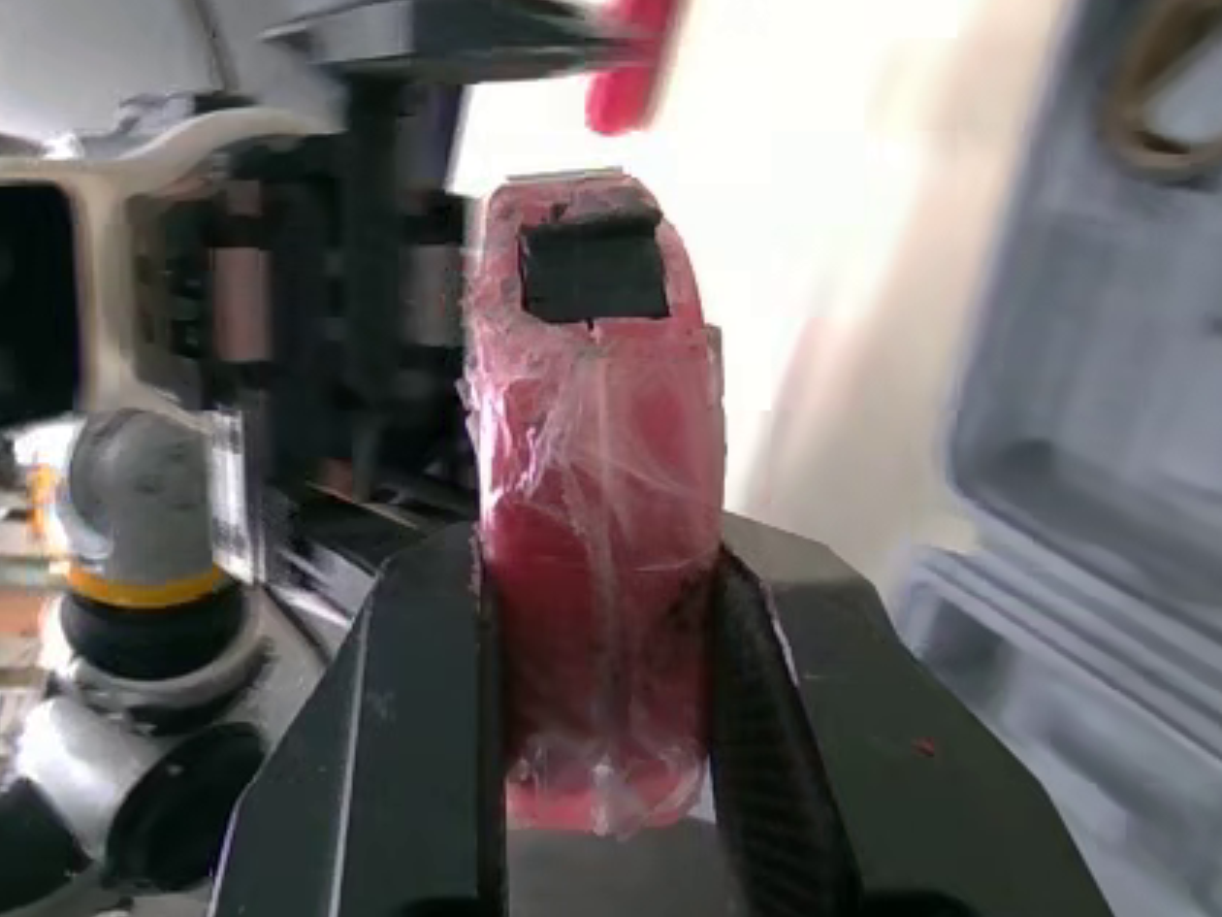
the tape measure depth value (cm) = 8.3
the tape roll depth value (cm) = 20.0
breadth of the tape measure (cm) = 1.8
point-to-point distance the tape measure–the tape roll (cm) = 18.3
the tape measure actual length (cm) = 5.9
